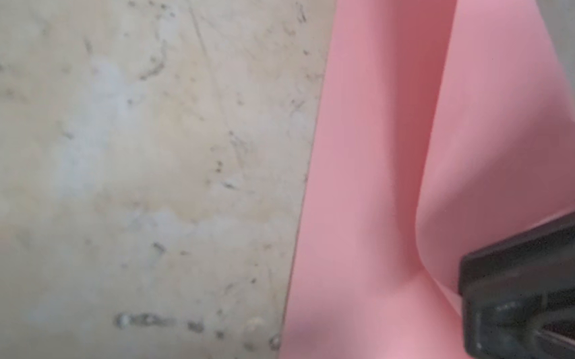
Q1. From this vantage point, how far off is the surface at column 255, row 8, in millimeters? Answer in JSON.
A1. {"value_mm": 102}

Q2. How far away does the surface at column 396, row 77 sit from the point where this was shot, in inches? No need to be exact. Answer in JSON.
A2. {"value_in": 5}

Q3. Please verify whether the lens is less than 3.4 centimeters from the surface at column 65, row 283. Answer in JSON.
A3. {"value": false}

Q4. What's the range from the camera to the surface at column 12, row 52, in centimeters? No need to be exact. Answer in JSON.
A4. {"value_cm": 8}

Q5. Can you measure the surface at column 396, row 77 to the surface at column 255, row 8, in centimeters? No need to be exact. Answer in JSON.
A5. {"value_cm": 4}

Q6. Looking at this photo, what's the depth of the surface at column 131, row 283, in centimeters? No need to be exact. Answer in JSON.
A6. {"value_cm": 9}

